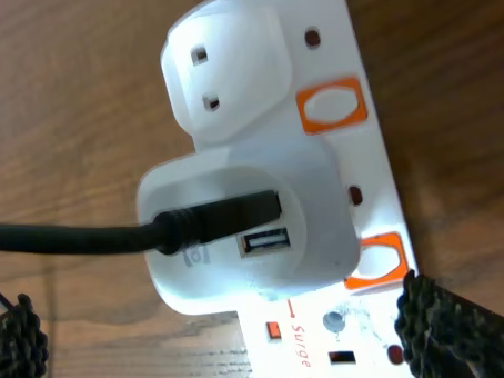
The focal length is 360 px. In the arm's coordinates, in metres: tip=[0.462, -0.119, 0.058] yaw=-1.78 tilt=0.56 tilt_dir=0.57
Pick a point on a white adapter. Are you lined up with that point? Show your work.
White adapter: at (291, 256)
Going straight down, the gripper lands at: (224, 308)
Gap right in the picture ≈ 0.020 m
Gap up in the picture ≈ 0.017 m
Picture right, in the arm's axes = (cos(yaw), sin(yaw)) = (cos(-1.78), sin(-1.78)) = (-0.208, -0.978)
Picture up, in the arm's axes = (-sin(yaw), cos(yaw)) = (0.978, -0.208)
Move = gap right · picture right + gap up · picture up = 0.020 · (-0.208, -0.978) + 0.017 · (0.978, -0.208) = (0.012, -0.023) m
Target = tip + move = (0.462, -0.119) + (0.012, -0.023) = (0.474, -0.142) m
Length of the move = √(0.012² + (-0.023)²) = 0.026 m
Lined up (within 0.02 m)? 0.026 ≥ 0.02, so no
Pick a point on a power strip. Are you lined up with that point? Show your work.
Power strip: at (285, 75)
Going straight down, the gripper lands at: (224, 308)
Gap right in the picture ≈ 0.012 m
Gap up in the picture ≈ 0.073 m
Picture right, in the arm's axes = (cos(yaw), sin(yaw)) = (cos(-1.78), sin(-1.78)) = (-0.208, -0.978)
Picture up, in the arm's axes = (-sin(yaw), cos(yaw)) = (0.978, -0.208)
Move = gap right · picture right + gap up · picture up = 0.012 · (-0.208, -0.978) + 0.073 · (0.978, -0.208) = (0.069, -0.027) m
Target = tip + move = (0.462, -0.119) + (0.069, -0.027) = (0.531, -0.146) m
Length of the move = √(0.069² + (-0.027)²) = 0.074 m
Lined up (within 0.02 m)? 0.074 ≥ 0.02, so no
